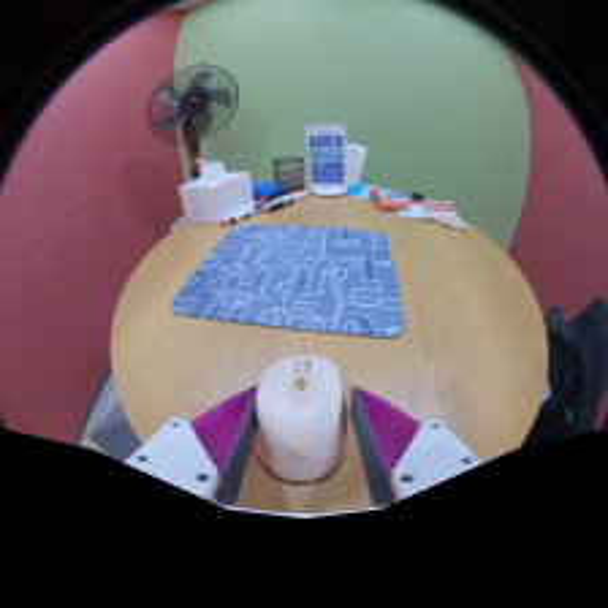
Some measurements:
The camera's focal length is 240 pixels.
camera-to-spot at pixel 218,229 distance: 0.47 m.
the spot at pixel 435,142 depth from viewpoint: 0.96 m.
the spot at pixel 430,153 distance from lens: 1.02 m.
